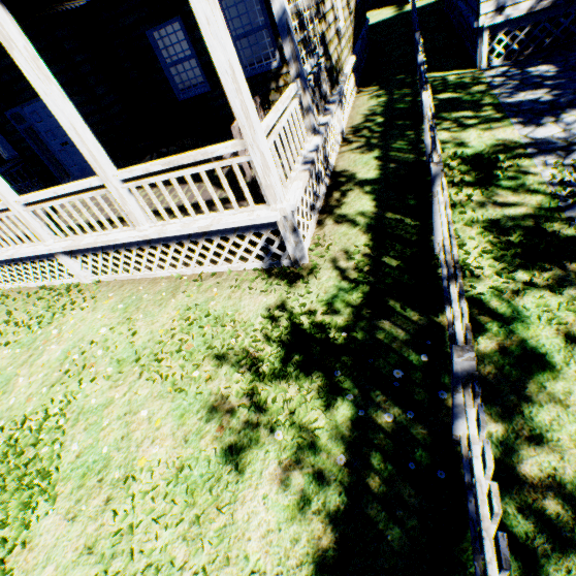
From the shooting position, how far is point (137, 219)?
533 centimetres

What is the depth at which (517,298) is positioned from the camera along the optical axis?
12.2 feet

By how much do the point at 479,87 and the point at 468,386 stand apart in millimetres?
8887

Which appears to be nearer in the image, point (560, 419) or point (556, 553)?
point (556, 553)

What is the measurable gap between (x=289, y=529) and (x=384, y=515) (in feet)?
2.62

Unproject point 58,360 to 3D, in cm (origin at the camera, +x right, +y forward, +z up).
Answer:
(-387, 551, -122)

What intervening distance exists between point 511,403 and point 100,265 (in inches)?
277

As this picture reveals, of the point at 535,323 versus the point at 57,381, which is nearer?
the point at 535,323

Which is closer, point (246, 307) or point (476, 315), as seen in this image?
point (476, 315)

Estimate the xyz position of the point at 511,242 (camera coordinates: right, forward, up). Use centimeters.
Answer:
(286, 428, 59)

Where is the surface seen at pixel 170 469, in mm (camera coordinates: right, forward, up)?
(-1249, 3529, -1919)

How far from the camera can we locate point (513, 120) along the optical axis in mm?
6447

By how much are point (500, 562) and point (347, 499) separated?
1596mm

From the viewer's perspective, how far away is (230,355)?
14.5 ft

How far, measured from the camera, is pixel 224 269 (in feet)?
19.1

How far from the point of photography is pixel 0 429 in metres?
4.76

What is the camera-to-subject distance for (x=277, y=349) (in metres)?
4.24

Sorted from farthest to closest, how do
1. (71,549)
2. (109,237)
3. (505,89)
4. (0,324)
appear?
(505,89)
(0,324)
(109,237)
(71,549)

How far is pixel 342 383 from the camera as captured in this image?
361cm

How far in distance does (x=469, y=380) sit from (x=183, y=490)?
2887mm

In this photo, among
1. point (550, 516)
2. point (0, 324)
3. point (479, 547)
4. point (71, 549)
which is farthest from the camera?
point (0, 324)

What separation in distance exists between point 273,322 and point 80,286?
513 cm

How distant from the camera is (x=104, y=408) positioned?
4.43 metres
